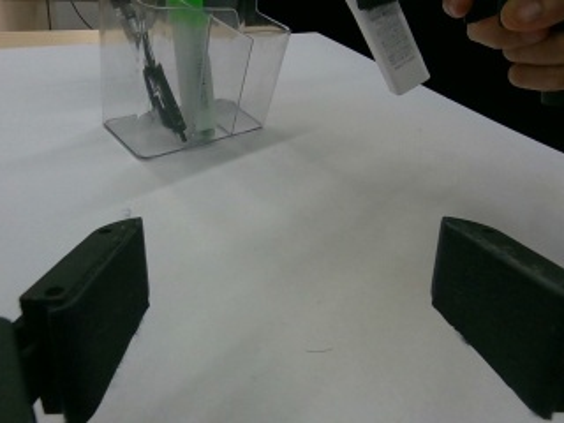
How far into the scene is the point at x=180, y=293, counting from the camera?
About 18.9 cm.

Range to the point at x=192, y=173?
Close to 26.7 cm.

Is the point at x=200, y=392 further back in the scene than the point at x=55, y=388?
yes

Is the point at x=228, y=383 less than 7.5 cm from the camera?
no

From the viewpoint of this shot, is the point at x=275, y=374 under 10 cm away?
no

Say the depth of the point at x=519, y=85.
About 23.2 cm.

